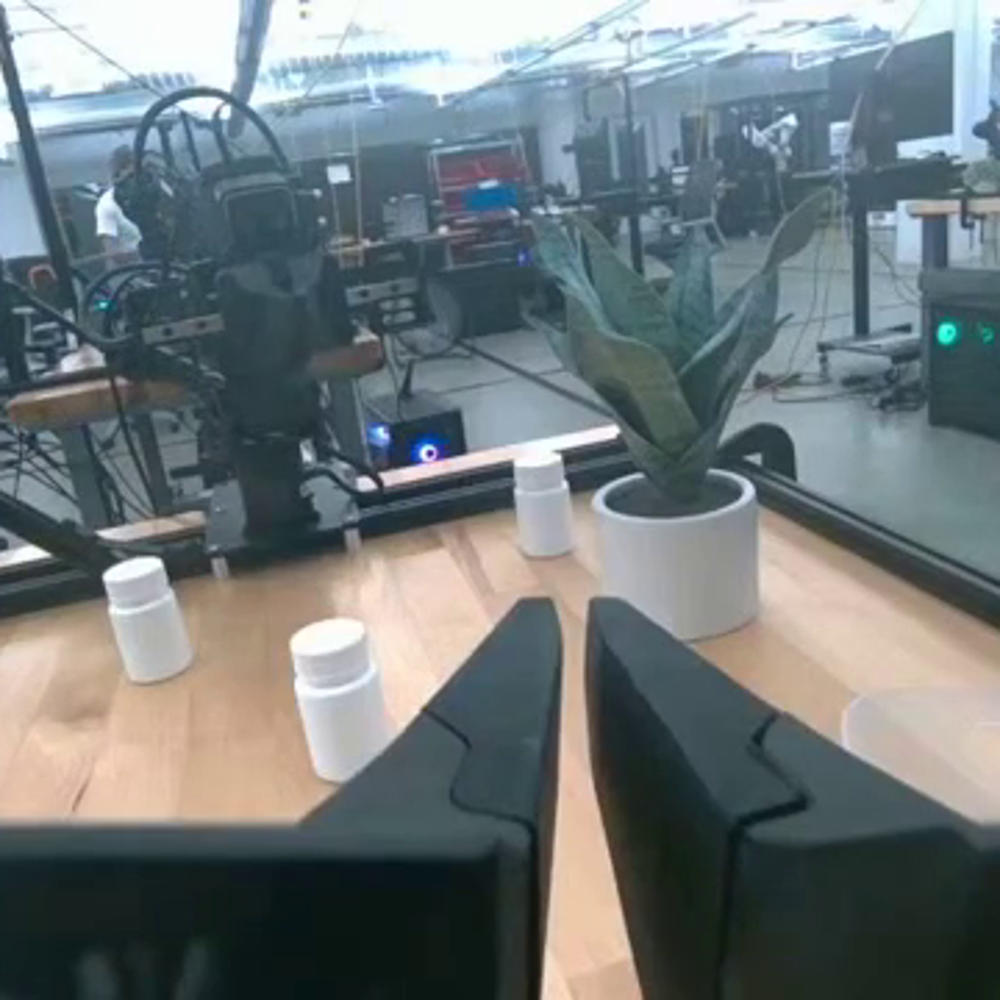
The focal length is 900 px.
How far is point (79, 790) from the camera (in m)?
0.45
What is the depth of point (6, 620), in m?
0.68
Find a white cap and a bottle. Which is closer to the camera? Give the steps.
White cap: at (331, 651), depth ≈ 41.1 cm
Bottle: at (145, 609), depth ≈ 53.9 cm
Comparison: 41.1 < 53.9
Closer to the camera: white cap
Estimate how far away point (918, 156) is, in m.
3.89
